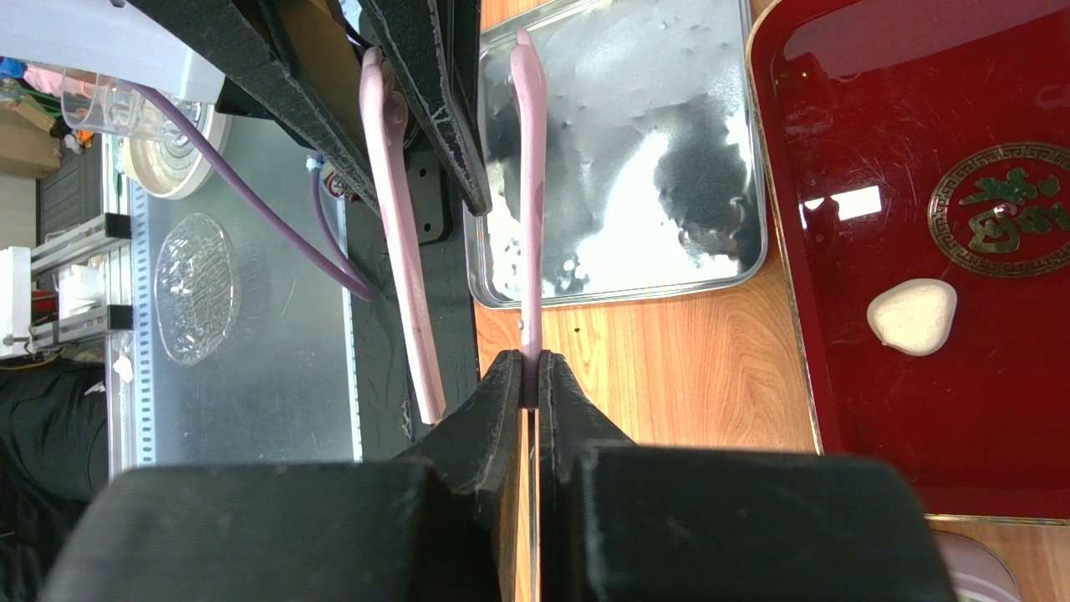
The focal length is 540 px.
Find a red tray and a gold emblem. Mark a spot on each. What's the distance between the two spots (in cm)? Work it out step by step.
Red tray: pixel (912, 89), depth ~ 23.7 cm
Gold emblem: pixel (997, 214), depth ~ 22.0 cm
Offset across the image ~ 6.3 cm
Depth offset = 23.7 - 22.0 = 1.7 cm
Total distance = sqrt(offset across the image**2 + depth offset**2) = sqrt(6.3**2 + 1.7**2) = 6.5 cm
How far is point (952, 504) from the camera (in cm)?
21.5
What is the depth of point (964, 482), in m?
0.221
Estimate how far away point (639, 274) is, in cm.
30.3
